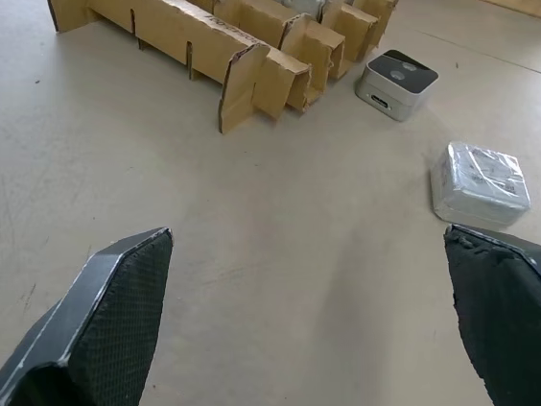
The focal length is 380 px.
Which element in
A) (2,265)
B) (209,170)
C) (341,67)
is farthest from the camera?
(341,67)

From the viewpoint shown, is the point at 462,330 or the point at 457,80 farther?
the point at 457,80

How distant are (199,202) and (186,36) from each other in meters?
0.107

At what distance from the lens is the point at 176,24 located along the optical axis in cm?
22.4

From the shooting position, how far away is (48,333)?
5.8cm

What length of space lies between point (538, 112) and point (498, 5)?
0.195 m

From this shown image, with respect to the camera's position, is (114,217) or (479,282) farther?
(114,217)

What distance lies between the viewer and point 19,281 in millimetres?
142

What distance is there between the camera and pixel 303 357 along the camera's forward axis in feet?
0.471

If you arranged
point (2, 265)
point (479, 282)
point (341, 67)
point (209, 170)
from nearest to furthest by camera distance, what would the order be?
point (479, 282) → point (2, 265) → point (209, 170) → point (341, 67)

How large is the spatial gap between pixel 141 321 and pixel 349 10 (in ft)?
0.831

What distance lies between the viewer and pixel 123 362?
68 mm

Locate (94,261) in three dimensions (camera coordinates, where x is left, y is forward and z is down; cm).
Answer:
(3.5, 7.4, 1.2)

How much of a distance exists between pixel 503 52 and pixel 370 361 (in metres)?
0.346

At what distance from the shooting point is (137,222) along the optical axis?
0.170 metres

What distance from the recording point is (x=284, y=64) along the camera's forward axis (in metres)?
0.204

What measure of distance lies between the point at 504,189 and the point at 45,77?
0.265m

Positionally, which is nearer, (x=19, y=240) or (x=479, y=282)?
(x=479, y=282)

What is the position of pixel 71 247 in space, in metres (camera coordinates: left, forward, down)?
(0.083, 0.156, 0.018)

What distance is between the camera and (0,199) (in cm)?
16.4

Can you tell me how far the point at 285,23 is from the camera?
22.8 centimetres

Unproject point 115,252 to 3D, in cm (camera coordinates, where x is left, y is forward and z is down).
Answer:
(3.2, 7.7, 1.0)

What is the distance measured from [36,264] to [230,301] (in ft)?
0.257
